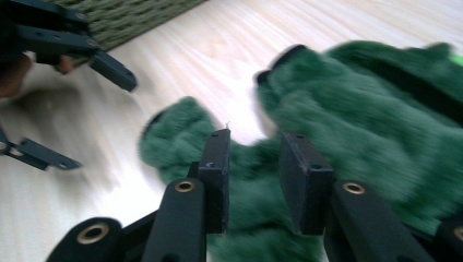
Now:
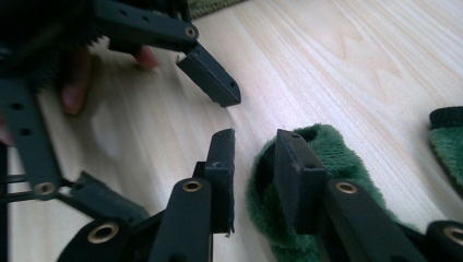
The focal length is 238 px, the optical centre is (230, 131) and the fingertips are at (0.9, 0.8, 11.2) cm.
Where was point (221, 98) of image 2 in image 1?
[124, 84]
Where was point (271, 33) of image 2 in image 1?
[166, 48]
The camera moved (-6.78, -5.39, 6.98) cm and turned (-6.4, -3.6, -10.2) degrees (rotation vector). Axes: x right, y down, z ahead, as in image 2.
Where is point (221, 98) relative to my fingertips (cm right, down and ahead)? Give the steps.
Same point in image 1: (124, 84)
Lens distortion: small
Corrected for the turn = (124, 84) rotated by (6.4, 3.6, 10.2) degrees = (151, 40)
Parallax in x = 151 − 221 = -70 px
Pixels from centre = 151 − 230 = -79 px
Depth = (focal length × move right − pixels from centre × move ahead) ÷ parallax = (238 × (-6.78) − (-79) × 6.98) ÷ (-70) = (-1613.64 − (-551.42)) ÷ (-70) = -1062.22 ÷ (-70) = 15.2 cm
Right of the camera = (x − centre x) × depth ÷ focal length = (221 − 230) × 15.2 ÷ 238 = -0.6 cm
Down from the camera = (y − centre y) × depth ÷ focal length = (98 − 131) × 15.2 ÷ 238 = -2.1 cm
From the fingertips = (right, down, depth) − fingertips = (-0.6, -2.1, 15.2) − (0.9, 0.8, 11.2) = (-1.5, -2.9, 4.0) cm
Between the fingers? no
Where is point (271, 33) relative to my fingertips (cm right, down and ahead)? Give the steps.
Same point in image 1: (166, 48)
Lens distortion: small
Corrected for the turn = (166, 48) rotated by (6.4, 3.6, 10.2) degrees = (198, 9)
Parallax in x = 198 − 271 = -73 px
Pixels from centre = 198 − 230 = -32 px
Depth = (focal length × move right − pixels from centre × move ahead) ÷ parallax = (238 × (-6.78) − (-32) × 6.98) ÷ (-73) = (-1613.64 − (-223.36)) ÷ (-73) = -1390.28 ÷ (-73) = 19.0 cm
Right of the camera = (x − centre x) × depth ÷ focal length = (271 − 230) × 19.0 ÷ 238 = 3.3 cm
Down from the camera = (y − centre y) × depth ÷ focal length = (33 − 131) × 19.0 ÷ 238 = -7.8 cm
From the fingertips = (right, down, depth) − fingertips = (3.3, -7.8, 19.0) − (0.9, 0.8, 11.2) = (2.4, -8.6, 7.8) cm
Between the fingers? no
